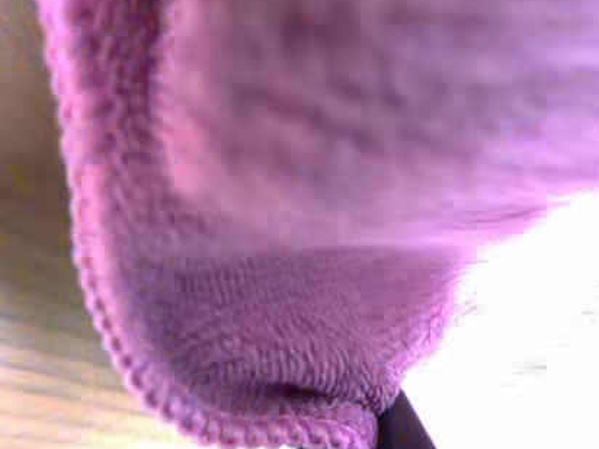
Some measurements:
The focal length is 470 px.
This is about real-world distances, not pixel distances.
1. Checking: how far is the point at [388, 406] from the point at [21, 218]? Round it. Tell me briefly.
Around 6 cm, point to point.
2. Report the depth value at the point at [162, 291]. Round it. Tell me briefly.
Its depth is about 8 cm.
3. Tell me the distance between the point at [162, 291] and the point at [28, 198]. Round it. Tell me briefly.
About 2 cm apart.
4. How much distance separates the camera from the point at [21, 218]? Round it. Tell me briefly.
7 cm.
5. Depth of the point at [28, 198] from the viewer? Round it. Tell me briefly.
Its depth is about 7 cm.
